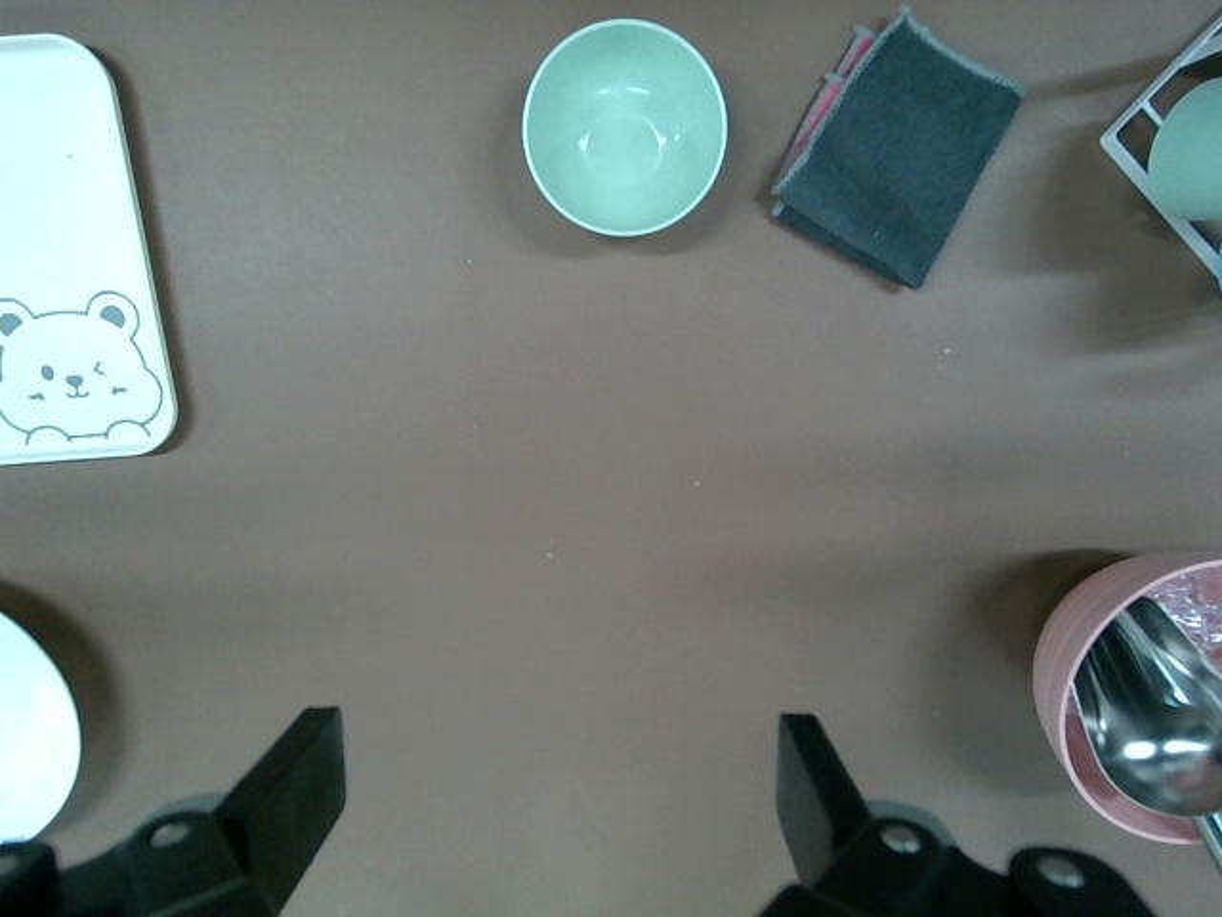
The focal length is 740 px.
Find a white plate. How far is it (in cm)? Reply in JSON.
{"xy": [86, 390], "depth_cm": 50.9}
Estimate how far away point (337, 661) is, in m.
0.554
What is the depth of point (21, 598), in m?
0.542
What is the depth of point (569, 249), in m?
0.497
